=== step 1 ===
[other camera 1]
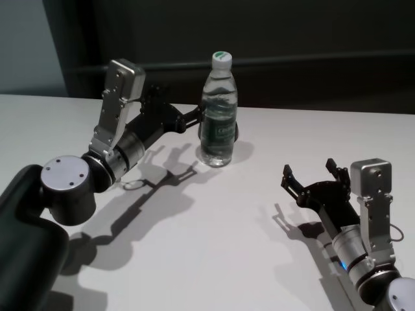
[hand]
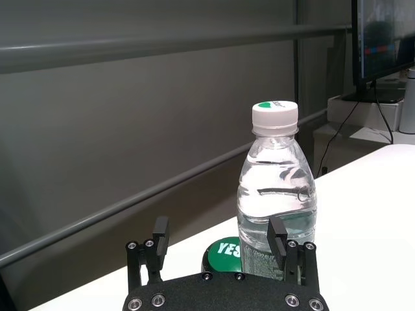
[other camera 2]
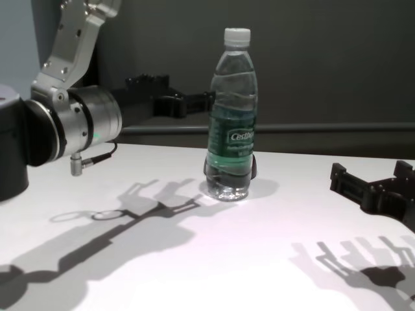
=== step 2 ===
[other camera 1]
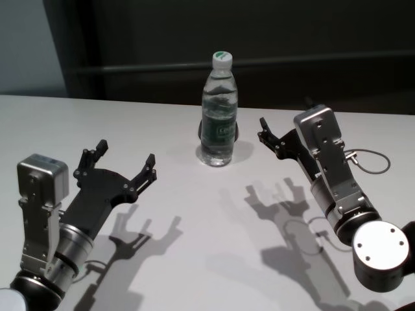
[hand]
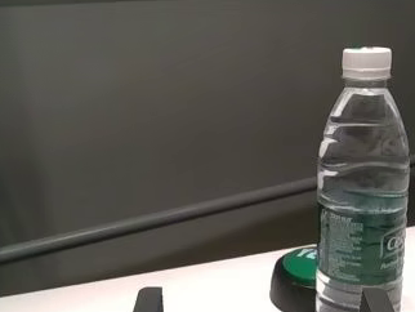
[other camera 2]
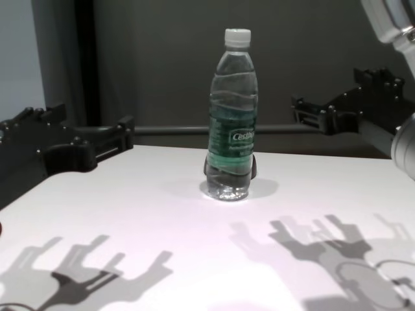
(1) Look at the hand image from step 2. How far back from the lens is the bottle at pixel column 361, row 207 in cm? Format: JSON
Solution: {"answer_cm": 32.7}
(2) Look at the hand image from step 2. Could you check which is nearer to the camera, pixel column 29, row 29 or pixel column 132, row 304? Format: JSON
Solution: {"answer": "pixel column 132, row 304"}
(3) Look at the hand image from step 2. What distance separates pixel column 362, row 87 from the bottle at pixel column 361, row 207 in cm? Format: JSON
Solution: {"answer_cm": 7.8}
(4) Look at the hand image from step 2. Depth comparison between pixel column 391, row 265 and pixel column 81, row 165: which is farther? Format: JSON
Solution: {"answer": "pixel column 81, row 165"}
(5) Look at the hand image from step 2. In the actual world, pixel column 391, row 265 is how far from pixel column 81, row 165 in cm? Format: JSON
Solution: {"answer_cm": 65.5}
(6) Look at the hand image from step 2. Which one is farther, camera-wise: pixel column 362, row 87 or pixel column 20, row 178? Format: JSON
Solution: {"answer": "pixel column 20, row 178"}
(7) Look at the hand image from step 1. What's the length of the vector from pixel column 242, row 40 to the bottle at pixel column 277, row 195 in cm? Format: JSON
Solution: {"answer_cm": 62.1}
